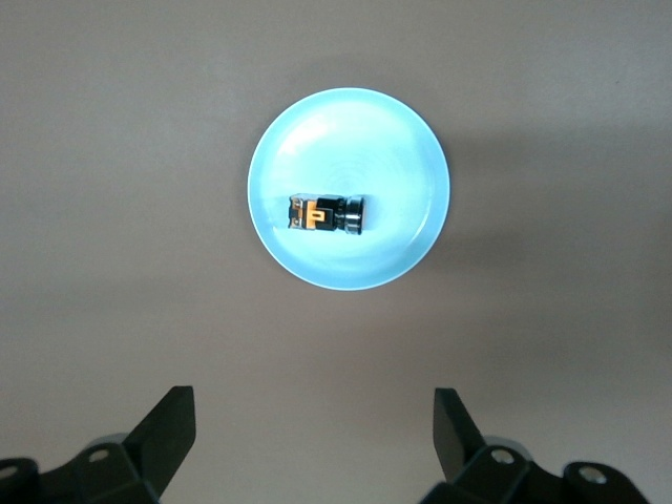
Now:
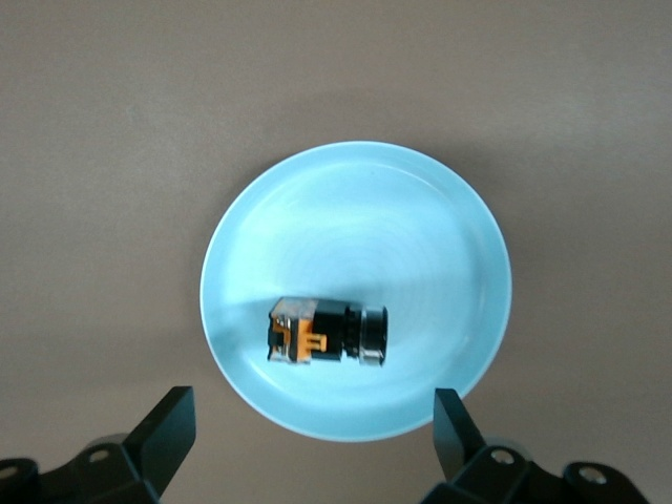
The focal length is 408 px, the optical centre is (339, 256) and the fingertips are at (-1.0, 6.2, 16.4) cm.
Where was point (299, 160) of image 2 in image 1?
[312, 100]
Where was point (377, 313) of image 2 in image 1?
[357, 200]
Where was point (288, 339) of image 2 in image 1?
[301, 214]
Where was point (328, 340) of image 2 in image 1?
[325, 214]
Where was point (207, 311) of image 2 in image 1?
[252, 200]
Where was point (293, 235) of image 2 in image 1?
[307, 151]
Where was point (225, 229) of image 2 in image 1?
[263, 146]
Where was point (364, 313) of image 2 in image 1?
[349, 200]
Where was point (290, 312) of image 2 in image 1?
[302, 197]
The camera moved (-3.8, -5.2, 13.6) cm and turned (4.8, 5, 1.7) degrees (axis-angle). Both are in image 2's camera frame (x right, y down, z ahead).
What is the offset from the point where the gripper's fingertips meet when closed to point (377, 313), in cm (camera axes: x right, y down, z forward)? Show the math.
Match in image 1: (357, 200)
Lens distortion: small
With the camera's turn undone = (357, 200) rotated by (-4.8, -5, -1.7) degrees = (320, 235)
Parallax in y = 235 − 313 = -78 px
Pixels from centre = 235 − 256 = -21 px
Depth = (focal length × move down − pixels from centre × move ahead) ÷ parallax = (408 × (-5.2) − (-21) × 13.6) ÷ (-78) = (-2121.6 − (-285.6)) ÷ (-78) = -1836 ÷ (-78) = 23.5 cm
Right of the camera = (x − centre x) × depth ÷ focal length = (377 − 339) × 23.5 ÷ 408 = 2.2 cm
Down from the camera = (y − centre y) × depth ÷ focal length = (313 − 256) × 23.5 ÷ 408 = 3.3 cm
From the fingertips = (right, down, depth) − fingertips = (2.2, 3.3, 23.5) − (-1.0, 6.2, 16.4) = (3.2, -2.9, 7.1) cm
Between the fingers? no
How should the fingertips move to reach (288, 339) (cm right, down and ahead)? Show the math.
Match in image 1: (301, 214)
Lens distortion: small
With the camera's turn undone = (301, 214) rotated by (-4.8, -5, -1.7) degrees = (264, 250)
Parallax in y = 250 − 339 = -89 px
Pixels from centre = 250 − 256 = -6 px
Depth = (focal length × move down − pixels from centre × move ahead) ÷ parallax = (408 × (-5.2) − (-6) × 13.6) ÷ (-89) = (-2121.6 − (-81.6)) ÷ (-89) = -2040 ÷ (-89) = 22.9 cm
Right of the camera = (x − centre x) × depth ÷ focal length = (288 − 339) × 22.9 ÷ 408 = -2.9 cm
Down from the camera = (y − centre y) × depth ÷ focal length = (339 − 256) × 22.9 ÷ 408 = 4.7 cm
From the fingertips = (right, down, depth) − fingertips = (-2.9, 4.7, 22.9) − (-1.0, 6.2, 16.4) = (-1.9, -1.5, 6.5) cm
Between the fingers? no
